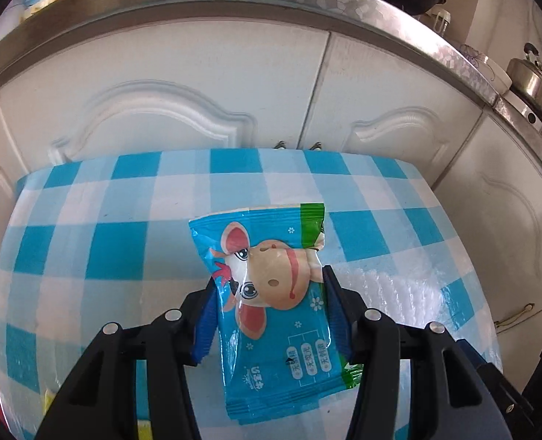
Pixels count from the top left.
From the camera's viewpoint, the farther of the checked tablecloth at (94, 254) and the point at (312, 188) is the point at (312, 188).
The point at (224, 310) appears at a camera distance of one hundred three millimetres.
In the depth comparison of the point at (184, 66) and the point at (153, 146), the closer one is the point at (184, 66).
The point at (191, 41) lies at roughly one hundred fifty millimetres from the camera.
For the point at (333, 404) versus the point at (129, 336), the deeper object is the point at (333, 404).
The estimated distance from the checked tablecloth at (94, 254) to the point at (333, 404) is two hundred twenty-three millimetres.
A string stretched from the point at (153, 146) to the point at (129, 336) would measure two hundred twenty-eight millimetres.
